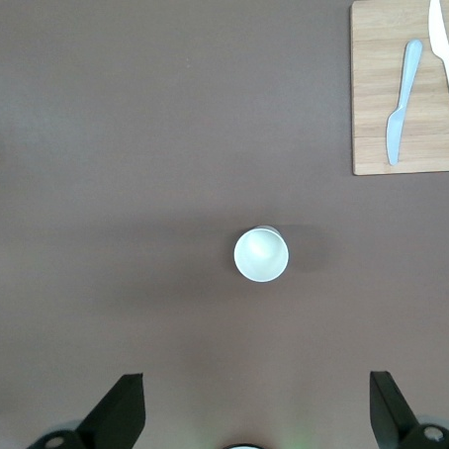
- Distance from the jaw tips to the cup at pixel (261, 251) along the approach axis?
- 42.1 cm
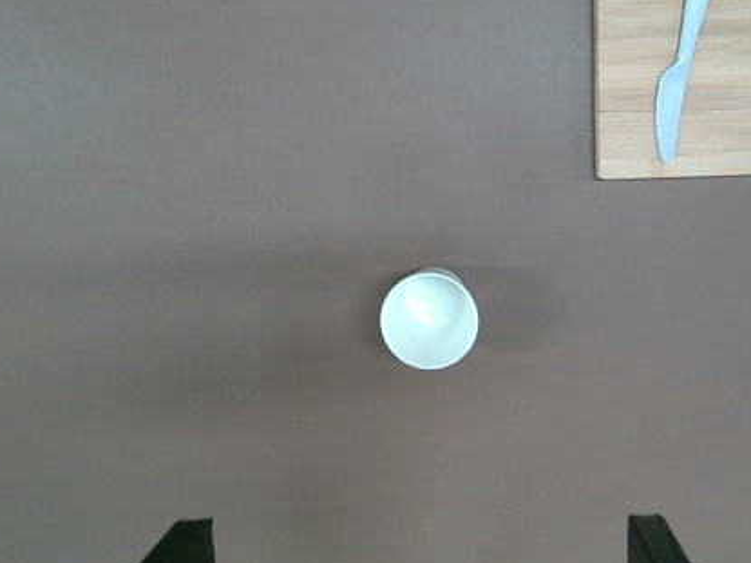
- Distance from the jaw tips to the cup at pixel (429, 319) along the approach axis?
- 42.5 cm
